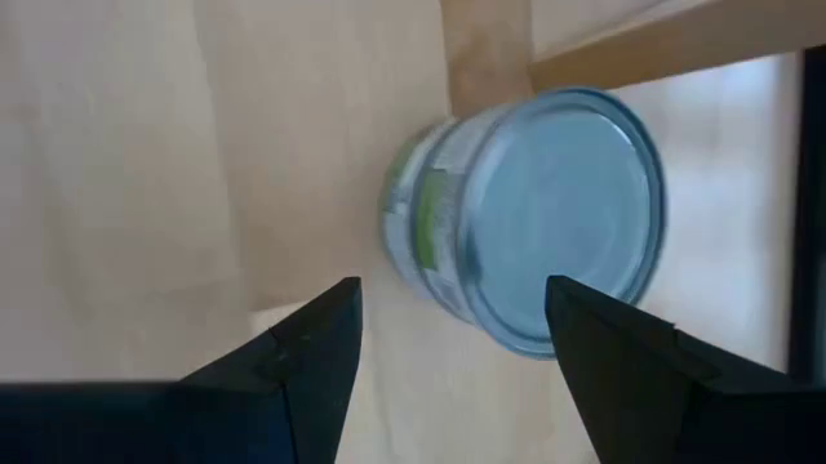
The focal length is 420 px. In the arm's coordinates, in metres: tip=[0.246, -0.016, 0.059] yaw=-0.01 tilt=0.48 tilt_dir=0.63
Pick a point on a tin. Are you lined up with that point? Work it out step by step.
Tin: pixel (536, 213)
Spot straight below the gripper: (366, 262)
Gap right in the picture ≈ 0.041 m
Gap up in the picture ≈ 0.023 m
Picture right, in the arm's axes = (cos(yaw), sin(yaw)) = (cos(-0.01), sin(-0.01)) = (1.000, -0.010)
Picture up, in the arm's axes = (-sin(yaw), cos(yaw)) = (0.010, 1.000)
Move = gap right · picture right + gap up · picture up = 0.041 · (1.000, -0.010) + 0.023 · (0.010, 1.000) = (0.041, 0.023) m
Goal = tip + move = (0.246, -0.016) + (0.041, 0.023) = (0.287, 0.007) m
Distance to move = √(0.041² + 0.023²) = 0.047 m
Lined up (within 0.02 m)? 0.047 ≥ 0.02, so no
